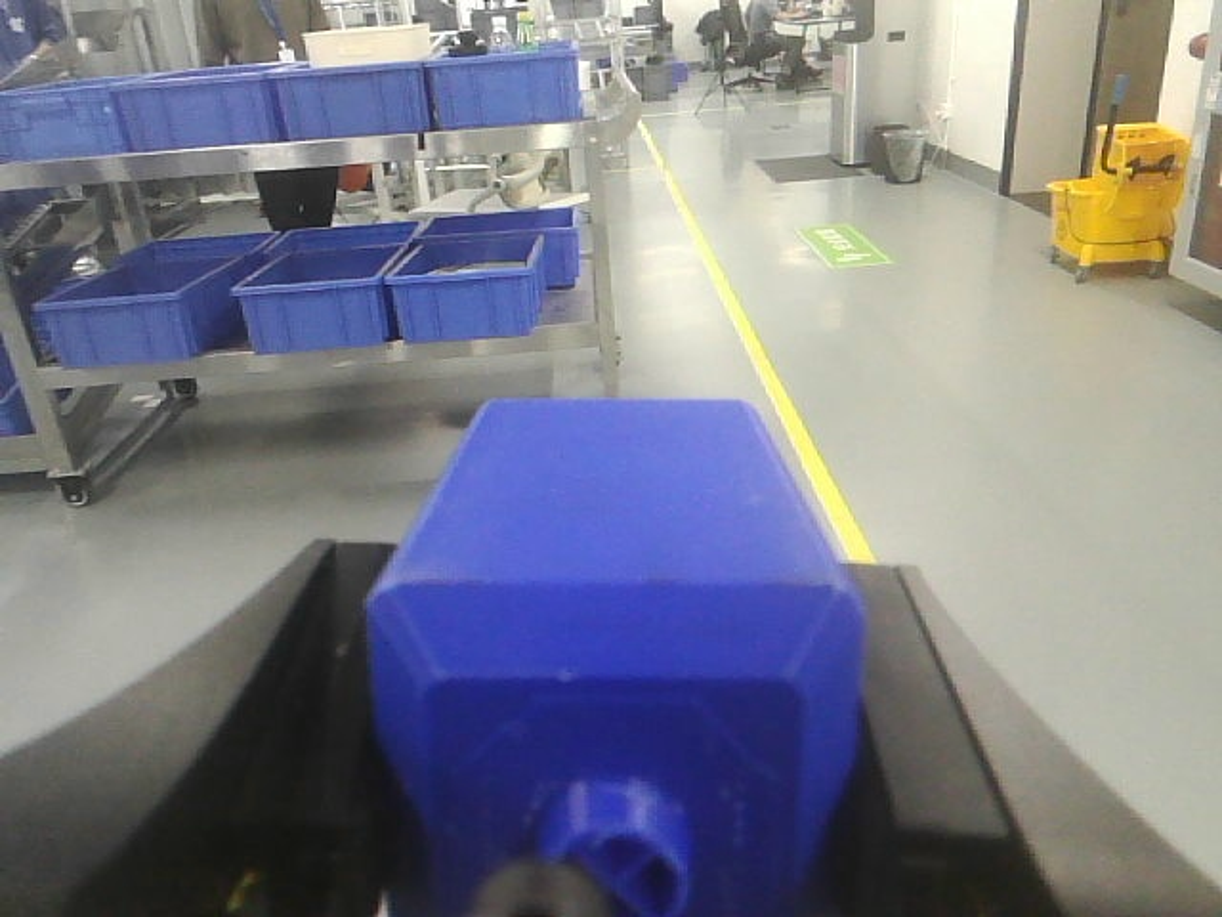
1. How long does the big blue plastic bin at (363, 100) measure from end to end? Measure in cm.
31.0 cm
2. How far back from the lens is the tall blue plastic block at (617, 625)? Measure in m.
0.074 m
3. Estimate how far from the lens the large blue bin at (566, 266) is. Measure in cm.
248.9 cm
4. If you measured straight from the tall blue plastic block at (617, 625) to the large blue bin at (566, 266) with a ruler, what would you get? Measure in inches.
96.5 in
